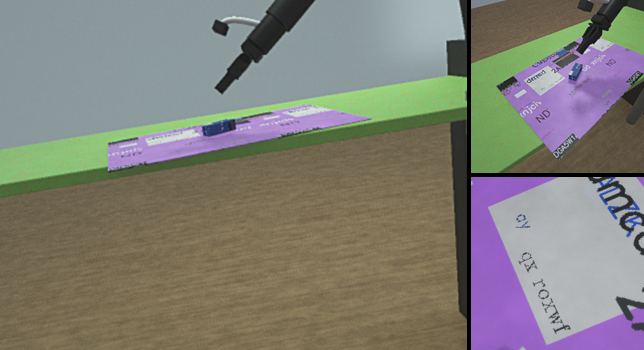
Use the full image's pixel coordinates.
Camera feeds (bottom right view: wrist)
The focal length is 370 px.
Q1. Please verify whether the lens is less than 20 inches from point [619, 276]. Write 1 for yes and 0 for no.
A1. 1

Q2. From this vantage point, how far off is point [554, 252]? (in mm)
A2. Close to 266 millimeters.

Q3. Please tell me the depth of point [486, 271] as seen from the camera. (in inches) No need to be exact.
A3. Roughly 10 inches from the viewpoint.

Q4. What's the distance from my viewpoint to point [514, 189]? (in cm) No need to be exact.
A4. Depth: 30 centimeters.

